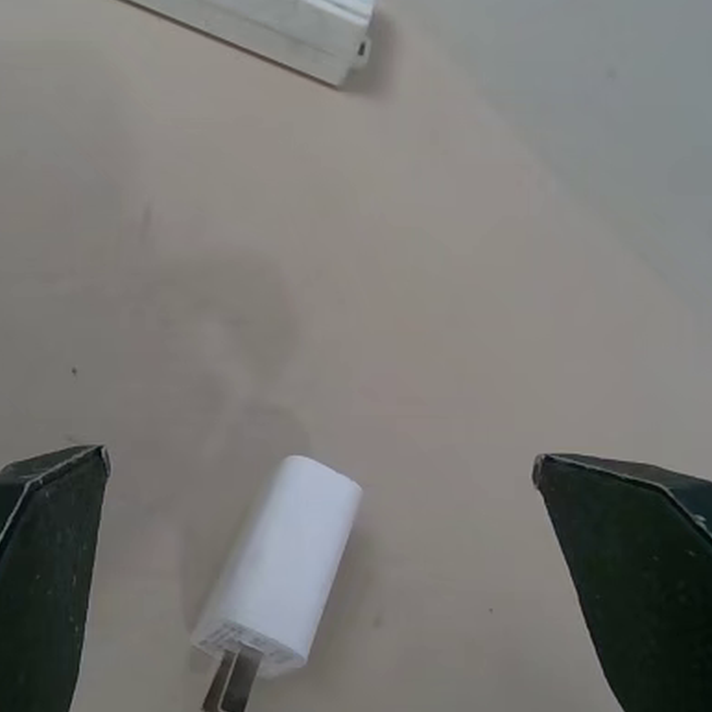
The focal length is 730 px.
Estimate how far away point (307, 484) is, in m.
0.182
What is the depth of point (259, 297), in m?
0.235
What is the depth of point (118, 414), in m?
0.200
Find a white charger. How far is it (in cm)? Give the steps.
Position in the image: (264, 609)
Edge pixels: (223, 569), (319, 615)
Apparent span = √((319 - 223)² + (615 - 569)²) = 106 px
Physical span ≈ 2.6 cm
Depth = focal length × physical span / apparent span = 730 × 2.6 / 106 = 17.9 cm
